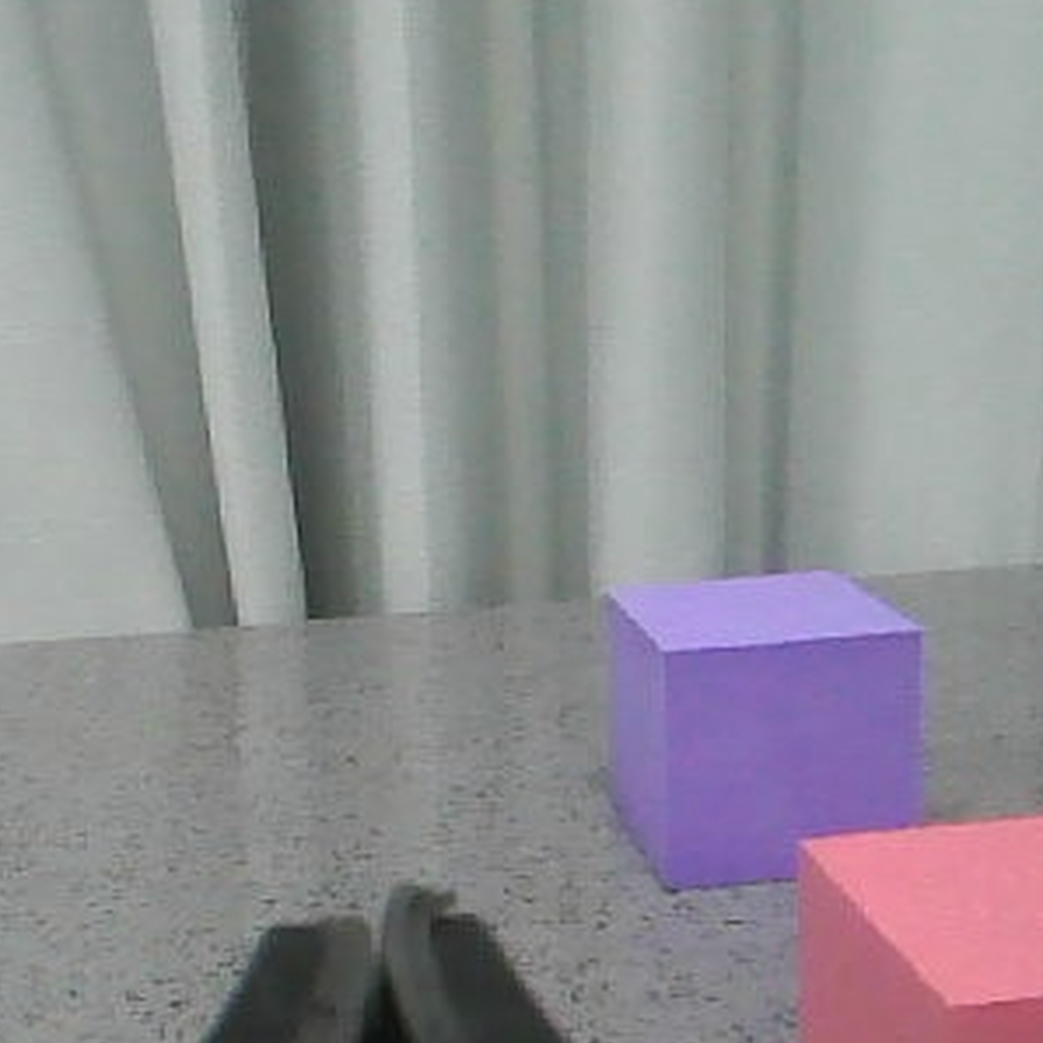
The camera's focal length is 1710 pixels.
With the gripper fingers opening to 16 cm, is the purple cube near [764, 691] too wide to fit between them? True or false?
False.

Move the purple cube near [764, 691], not the camera: which way, horizontally, gets it centred in the image?
left

